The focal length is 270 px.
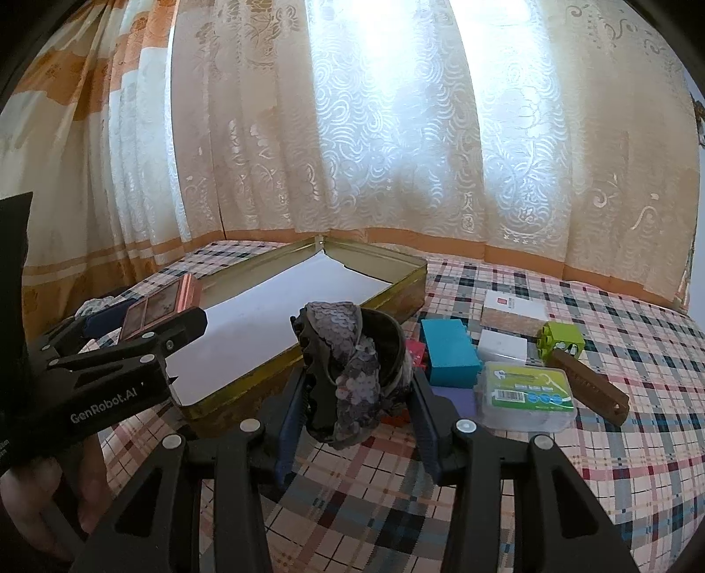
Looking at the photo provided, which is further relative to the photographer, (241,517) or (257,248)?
(257,248)

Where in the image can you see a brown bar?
(591, 388)

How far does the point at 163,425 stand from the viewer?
0.548 feet

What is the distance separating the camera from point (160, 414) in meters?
0.18

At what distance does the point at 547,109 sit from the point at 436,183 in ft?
0.73

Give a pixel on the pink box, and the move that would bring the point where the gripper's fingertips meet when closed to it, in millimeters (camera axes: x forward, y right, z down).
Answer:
(159, 304), offset (18, -133, -36)

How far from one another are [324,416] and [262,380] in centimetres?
9.1

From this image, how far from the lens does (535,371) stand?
0.576 ft

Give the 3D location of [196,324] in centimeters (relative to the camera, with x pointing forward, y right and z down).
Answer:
(14.0, -9.4, 1.2)

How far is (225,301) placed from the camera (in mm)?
327

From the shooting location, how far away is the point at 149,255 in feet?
2.48

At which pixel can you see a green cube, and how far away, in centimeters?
[562, 342], 19.6 centimeters

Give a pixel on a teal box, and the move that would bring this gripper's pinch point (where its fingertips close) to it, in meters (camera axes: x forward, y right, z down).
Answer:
[447,353], offset (0.068, 0.069, 0.002)

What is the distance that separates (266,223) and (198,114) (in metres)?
0.34

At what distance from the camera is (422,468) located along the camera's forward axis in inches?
5.75

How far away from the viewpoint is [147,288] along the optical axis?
1.362ft

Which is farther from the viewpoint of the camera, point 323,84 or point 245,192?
point 245,192

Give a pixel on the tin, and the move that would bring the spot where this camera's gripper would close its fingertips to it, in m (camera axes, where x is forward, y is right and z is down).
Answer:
(388, 273), offset (0.226, 0.042, -0.076)

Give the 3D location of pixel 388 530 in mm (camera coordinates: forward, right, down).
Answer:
(111, 18, 126)

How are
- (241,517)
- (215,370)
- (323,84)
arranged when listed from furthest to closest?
(323,84)
(215,370)
(241,517)

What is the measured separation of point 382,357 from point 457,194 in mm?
364

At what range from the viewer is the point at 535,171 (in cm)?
29.8

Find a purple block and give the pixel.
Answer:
(454, 399)
